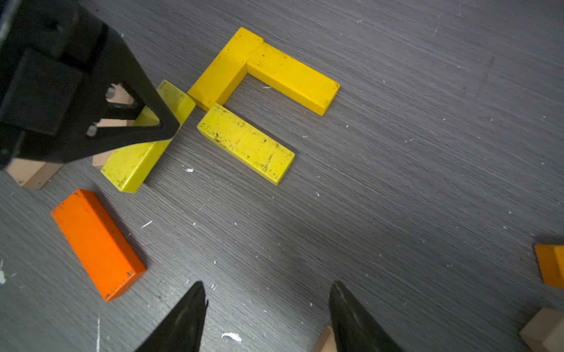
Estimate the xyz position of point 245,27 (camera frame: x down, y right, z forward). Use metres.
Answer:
(-0.160, -0.043, 0.228)

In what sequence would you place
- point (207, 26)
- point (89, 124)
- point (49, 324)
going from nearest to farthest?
point (89, 124)
point (49, 324)
point (207, 26)

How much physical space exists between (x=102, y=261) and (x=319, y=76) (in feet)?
0.777

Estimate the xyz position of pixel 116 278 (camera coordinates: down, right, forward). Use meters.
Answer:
(0.073, -0.127, 0.144)

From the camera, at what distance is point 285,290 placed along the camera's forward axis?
0.518 feet

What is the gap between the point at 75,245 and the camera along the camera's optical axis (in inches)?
5.92

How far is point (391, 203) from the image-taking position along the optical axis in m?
0.177

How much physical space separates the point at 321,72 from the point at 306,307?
0.684 ft

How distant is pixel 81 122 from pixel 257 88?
0.150 m

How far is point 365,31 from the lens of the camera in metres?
0.227

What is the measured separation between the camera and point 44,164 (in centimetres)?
16.7

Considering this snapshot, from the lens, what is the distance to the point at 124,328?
0.149 m

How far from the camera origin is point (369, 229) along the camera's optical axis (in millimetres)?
171

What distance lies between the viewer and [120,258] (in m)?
0.148

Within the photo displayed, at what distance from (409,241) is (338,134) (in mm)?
105

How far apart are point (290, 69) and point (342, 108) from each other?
0.063 meters

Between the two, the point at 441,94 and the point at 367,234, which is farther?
the point at 441,94

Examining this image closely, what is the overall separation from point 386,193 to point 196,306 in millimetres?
166

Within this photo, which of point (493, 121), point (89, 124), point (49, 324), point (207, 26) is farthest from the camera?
point (207, 26)

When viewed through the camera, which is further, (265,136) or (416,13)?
(416,13)

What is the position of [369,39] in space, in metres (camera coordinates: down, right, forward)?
(-0.141, 0.097, 0.225)

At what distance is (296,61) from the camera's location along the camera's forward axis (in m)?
0.198

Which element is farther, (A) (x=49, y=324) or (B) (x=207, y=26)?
(B) (x=207, y=26)
